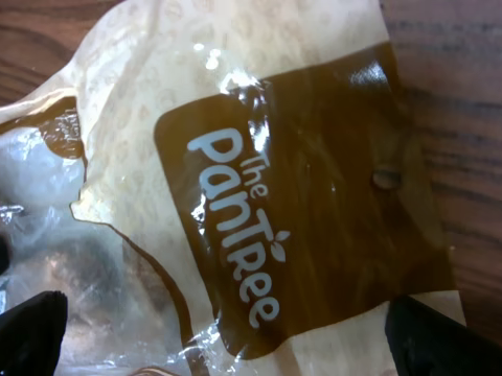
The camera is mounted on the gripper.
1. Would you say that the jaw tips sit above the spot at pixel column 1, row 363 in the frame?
Yes.
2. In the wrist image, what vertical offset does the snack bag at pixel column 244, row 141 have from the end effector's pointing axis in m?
0.042 m up.
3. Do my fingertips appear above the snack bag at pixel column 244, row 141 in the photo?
No.
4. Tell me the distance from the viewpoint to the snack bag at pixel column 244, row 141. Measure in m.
0.098 m.
